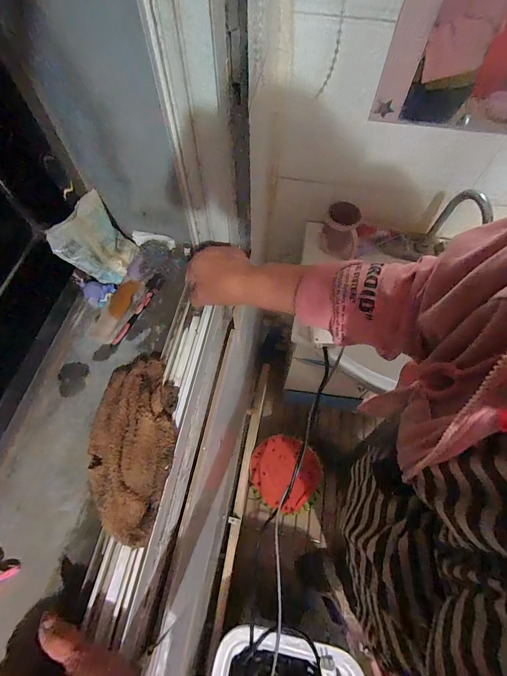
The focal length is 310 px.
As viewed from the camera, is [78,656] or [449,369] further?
[78,656]

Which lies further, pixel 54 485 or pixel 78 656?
pixel 54 485

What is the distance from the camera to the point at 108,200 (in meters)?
0.52

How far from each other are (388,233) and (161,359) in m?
0.65

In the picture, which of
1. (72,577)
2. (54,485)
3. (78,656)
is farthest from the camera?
(54,485)

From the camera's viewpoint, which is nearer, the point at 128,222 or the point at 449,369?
the point at 449,369

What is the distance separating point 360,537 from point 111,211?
0.59 m

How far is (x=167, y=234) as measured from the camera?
57.4 centimetres

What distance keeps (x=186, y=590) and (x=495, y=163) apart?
48.56 inches

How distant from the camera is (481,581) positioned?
0.675 ft

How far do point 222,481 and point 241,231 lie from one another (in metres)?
0.78

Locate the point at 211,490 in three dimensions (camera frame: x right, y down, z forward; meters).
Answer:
(-0.128, 0.467, 0.964)

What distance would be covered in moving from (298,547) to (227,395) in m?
0.60

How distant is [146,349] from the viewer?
1.664 feet

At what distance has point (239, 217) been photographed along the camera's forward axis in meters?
0.52

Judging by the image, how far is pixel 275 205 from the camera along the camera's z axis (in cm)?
81.6

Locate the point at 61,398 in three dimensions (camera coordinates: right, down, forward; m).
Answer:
(-0.291, 0.092, 0.476)

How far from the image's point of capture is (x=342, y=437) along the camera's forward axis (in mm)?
1163

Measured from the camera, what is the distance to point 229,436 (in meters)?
1.06

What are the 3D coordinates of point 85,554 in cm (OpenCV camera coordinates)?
(-20.4, 26.2, 38.0)

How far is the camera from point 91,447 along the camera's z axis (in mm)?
419

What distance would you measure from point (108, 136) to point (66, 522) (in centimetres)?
53.0

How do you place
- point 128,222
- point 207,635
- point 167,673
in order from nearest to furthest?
point 128,222 → point 167,673 → point 207,635
